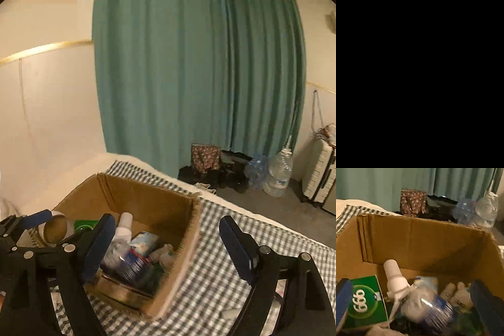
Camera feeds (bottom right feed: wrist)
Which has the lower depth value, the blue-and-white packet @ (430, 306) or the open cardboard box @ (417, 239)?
blue-and-white packet
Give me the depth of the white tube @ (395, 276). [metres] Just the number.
0.297
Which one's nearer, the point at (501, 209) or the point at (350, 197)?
point at (350, 197)
